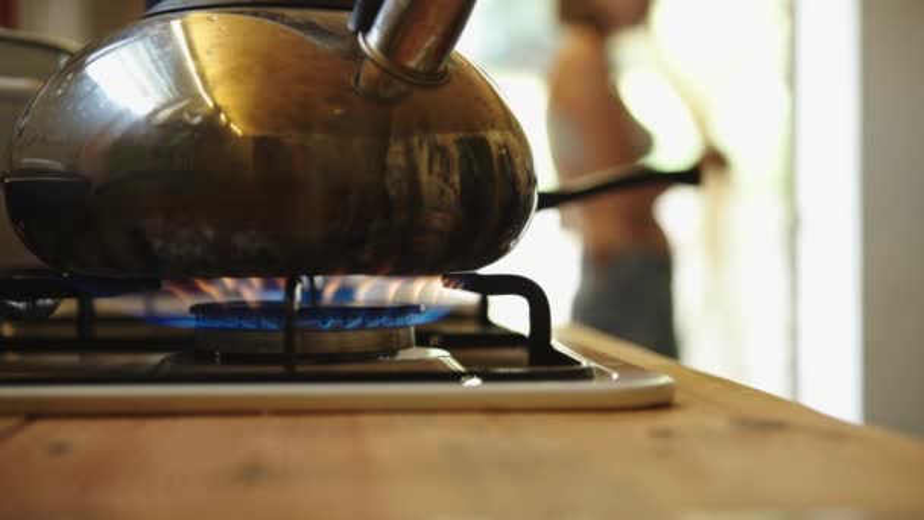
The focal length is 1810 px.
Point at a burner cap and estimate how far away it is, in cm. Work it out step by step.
Pixel: (306, 317)
Endpoints: (190, 310), (421, 317)
Size in pixels = √((421 − 190)² + (317 − 310)²) = 231 px
True size ≈ 9.3 cm
Depth = focal length × true size ÷ size in pixels = 1810 × 9.3 ÷ 231 = 72.9 cm
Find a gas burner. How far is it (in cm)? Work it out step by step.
Pixel: (306, 329)
Endpoints: (196, 329), (412, 332)
Size in pixels = √((412 − 196)² + (332 − 329)²) = 216 px
True size ≈ 8.7 cm
Depth = focal length × true size ÷ size in pixels = 1810 × 8.7 ÷ 216 = 72.9 cm
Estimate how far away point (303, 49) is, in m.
0.736
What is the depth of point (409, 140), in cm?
72.9
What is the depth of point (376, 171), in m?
0.718
